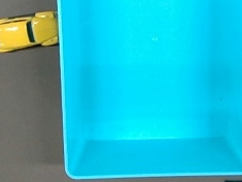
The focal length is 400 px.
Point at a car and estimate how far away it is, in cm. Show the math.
Pixel: (18, 33)
Edges: (18, 16), (23, 48)
Size in the image = sqrt((23 - 18)^2 + (48 - 16)^2) = 32 px
Real size ≈ 4.4 cm
Distance = focal length * real size / size in the image = 400 * 4.4 / 32 = 55.0 cm
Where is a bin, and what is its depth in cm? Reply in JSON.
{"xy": [155, 103], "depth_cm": 57.9}
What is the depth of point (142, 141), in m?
0.583
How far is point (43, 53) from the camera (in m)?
0.570
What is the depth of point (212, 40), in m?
0.566
